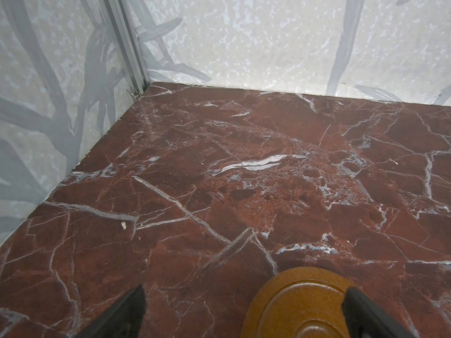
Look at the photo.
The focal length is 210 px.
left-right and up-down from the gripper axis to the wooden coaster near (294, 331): right: 3.6 centimetres / down: 6.3 centimetres
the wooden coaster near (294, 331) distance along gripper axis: 2.3 centimetres
